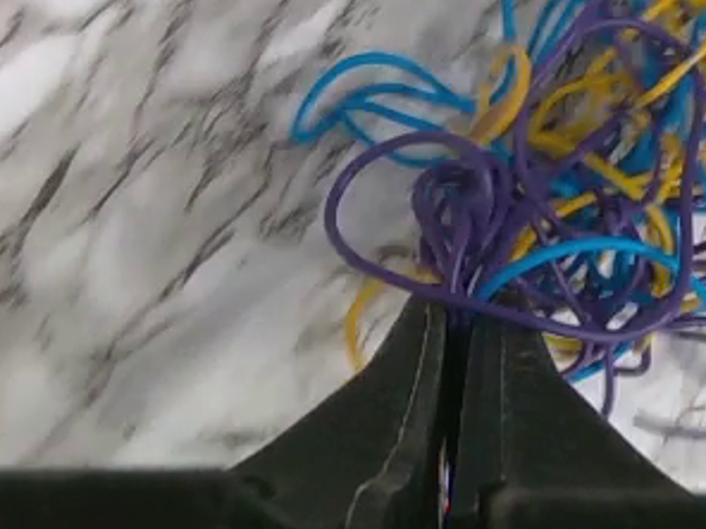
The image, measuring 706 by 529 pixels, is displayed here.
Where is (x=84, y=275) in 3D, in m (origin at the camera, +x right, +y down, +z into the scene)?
(-0.045, 0.001, 0.169)

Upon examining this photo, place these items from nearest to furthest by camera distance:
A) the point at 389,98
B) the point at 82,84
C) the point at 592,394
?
1. the point at 82,84
2. the point at 389,98
3. the point at 592,394

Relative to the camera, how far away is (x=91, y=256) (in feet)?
0.554

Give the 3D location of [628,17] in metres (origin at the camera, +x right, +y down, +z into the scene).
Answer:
(0.054, -0.049, 0.176)

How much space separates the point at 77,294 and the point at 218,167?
0.032 meters

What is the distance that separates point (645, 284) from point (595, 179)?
0.023 m

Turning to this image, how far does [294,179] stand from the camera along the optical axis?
0.588 feet

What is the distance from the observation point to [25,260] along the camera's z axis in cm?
16.5

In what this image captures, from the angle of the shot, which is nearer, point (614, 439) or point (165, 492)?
point (165, 492)

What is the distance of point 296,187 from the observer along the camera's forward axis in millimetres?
180

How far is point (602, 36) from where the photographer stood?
0.184 meters

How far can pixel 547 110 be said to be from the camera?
0.178 meters

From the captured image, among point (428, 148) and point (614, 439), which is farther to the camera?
point (428, 148)

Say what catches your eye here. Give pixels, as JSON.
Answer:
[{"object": "cables", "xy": [633, 184]}]

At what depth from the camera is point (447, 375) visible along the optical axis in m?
0.108

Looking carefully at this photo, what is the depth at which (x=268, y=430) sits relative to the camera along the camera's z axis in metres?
0.190

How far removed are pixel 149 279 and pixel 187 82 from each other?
36mm

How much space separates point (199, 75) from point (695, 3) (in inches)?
3.95
